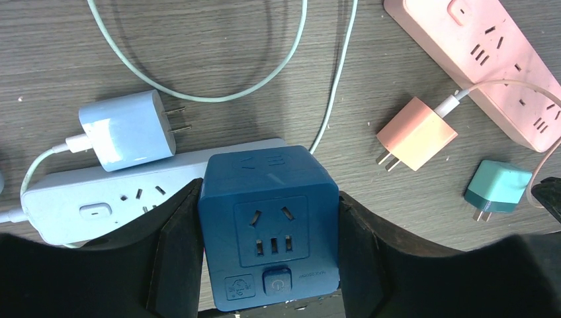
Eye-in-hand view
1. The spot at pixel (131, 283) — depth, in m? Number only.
0.060
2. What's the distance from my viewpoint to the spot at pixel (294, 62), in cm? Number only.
20.0
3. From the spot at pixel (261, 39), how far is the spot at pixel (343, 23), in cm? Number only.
5.8
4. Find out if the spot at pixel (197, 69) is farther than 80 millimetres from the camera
Yes
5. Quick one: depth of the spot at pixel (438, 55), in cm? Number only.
20.2
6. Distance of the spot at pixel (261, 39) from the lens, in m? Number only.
0.189
